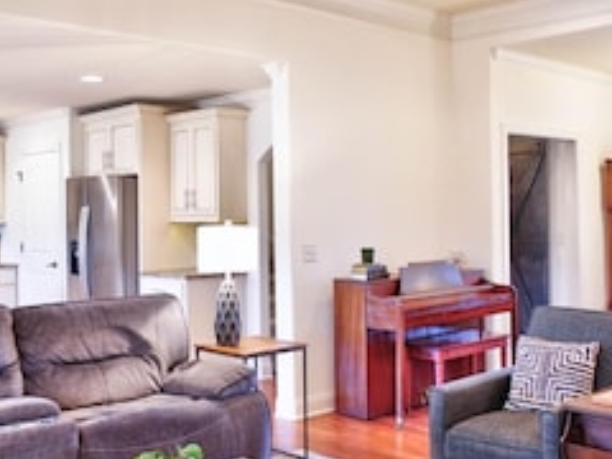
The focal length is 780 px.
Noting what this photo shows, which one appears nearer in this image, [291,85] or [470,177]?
[291,85]

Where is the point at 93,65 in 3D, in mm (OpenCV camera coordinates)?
(-1506, -1169, 5475)

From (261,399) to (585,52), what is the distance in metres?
4.32

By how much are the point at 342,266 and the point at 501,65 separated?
2275mm

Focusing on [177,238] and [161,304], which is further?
[177,238]

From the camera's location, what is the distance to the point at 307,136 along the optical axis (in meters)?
5.35

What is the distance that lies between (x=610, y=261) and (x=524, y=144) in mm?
1444

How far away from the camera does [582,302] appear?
7595mm

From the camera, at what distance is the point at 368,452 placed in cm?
454

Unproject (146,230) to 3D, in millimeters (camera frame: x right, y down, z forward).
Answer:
(-1467, 2, 7190)

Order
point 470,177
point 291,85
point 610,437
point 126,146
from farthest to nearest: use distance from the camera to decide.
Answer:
point 126,146 > point 470,177 > point 291,85 > point 610,437

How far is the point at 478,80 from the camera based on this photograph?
6228 mm

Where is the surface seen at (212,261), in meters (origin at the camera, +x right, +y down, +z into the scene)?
(-0.54, 0.18, 4.51)

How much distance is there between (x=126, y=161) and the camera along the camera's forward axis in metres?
7.40

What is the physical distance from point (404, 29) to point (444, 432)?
3.48 metres

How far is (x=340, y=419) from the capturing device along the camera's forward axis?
209 inches

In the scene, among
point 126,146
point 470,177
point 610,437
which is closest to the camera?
point 610,437

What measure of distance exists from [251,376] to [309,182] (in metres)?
1.71

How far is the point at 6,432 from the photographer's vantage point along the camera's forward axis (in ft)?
10.5

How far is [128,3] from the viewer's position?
4.38 meters

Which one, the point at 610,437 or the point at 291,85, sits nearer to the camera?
the point at 610,437

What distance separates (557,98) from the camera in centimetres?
706

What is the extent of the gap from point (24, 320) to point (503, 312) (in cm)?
346
